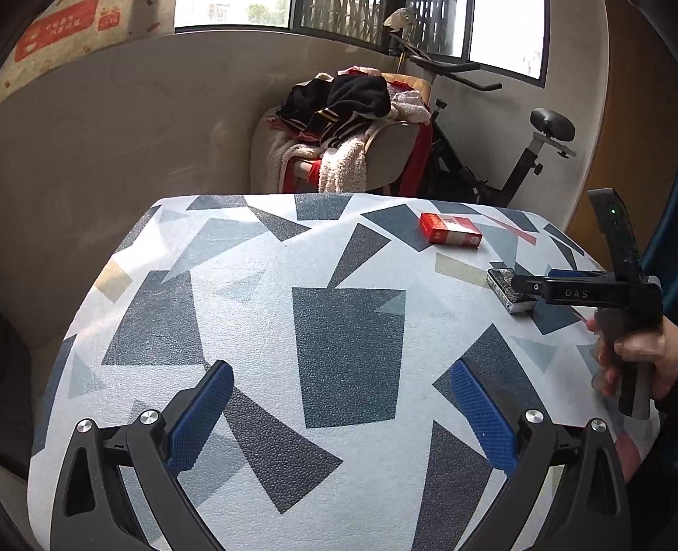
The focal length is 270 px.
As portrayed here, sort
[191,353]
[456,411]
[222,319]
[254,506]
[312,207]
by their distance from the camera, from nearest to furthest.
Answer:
[254,506] < [456,411] < [191,353] < [222,319] < [312,207]

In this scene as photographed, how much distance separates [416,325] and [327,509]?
0.586 ft

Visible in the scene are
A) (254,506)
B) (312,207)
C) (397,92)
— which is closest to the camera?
(254,506)

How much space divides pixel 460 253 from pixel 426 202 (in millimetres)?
184

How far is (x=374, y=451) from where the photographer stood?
151mm

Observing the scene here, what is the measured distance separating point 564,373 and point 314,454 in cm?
25.9

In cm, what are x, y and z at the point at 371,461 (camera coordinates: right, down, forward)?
(2.1, 12.1, 14.5)

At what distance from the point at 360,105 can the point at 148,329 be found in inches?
30.68

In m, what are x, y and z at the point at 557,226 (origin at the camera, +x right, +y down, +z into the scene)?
(1.040, -0.241, 0.960)

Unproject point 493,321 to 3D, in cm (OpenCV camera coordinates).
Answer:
(16.8, 4.9, 25.5)

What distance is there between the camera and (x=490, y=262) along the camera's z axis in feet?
1.142

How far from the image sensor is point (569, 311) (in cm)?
27.2

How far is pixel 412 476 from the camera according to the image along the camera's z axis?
13.6cm

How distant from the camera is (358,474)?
137 millimetres

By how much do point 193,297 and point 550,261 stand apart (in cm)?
54.5

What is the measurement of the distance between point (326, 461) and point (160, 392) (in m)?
0.136

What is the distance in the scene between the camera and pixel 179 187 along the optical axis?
88.8 centimetres

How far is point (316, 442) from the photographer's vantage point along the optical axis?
0.505 ft

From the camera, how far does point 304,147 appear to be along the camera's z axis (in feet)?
2.813

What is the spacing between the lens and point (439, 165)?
45.38 inches

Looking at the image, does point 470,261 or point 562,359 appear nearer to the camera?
point 562,359

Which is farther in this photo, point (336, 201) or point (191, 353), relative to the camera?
point (336, 201)

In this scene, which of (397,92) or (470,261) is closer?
(470,261)
